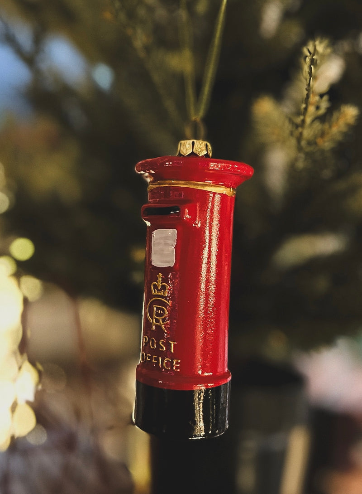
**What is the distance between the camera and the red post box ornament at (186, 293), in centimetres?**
About 21.7 cm

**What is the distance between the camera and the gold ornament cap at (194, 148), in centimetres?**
About 21.8 cm

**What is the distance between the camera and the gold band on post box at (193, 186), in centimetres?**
About 21.4 cm

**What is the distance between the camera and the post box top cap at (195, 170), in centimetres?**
About 21.0 cm

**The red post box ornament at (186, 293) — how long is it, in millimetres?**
About 116 mm

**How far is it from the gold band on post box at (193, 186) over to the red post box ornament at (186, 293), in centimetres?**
About 4.1 cm

